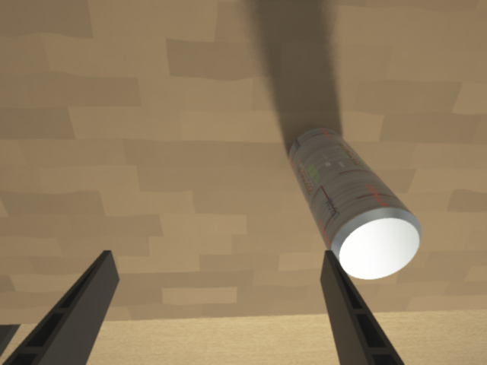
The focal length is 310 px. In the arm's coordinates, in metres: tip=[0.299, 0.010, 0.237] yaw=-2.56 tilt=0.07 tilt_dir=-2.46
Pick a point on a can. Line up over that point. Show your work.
Can: at (353, 206)
Where the gripper would land: (220, 117)
Gap right in the image ≈ 0.074 m
Gap up in the image ≈ -0.014 m
Image right, in the arm's axes = (cos(yaw), sin(yaw)) = (cos(-2.56), sin(-2.56)) = (-0.836, -0.549)
Image up, in the arm's axes = (-sin(yaw), cos(yaw)) = (0.549, -0.836)
Move = gap right · image right + gap up · image up = 0.074 · (-0.836, -0.549) + (-0.014) · (0.549, -0.836) = (-0.070, -0.029) m
Target = tip + move = (0.299, 0.010) + (-0.070, -0.029) = (0.229, -0.019) m
Length of the move = √((-0.070)² + (-0.029)²) = 0.076 m
Lined up before moving (within 0.02 m)? 0.076 ≥ 0.02, so no
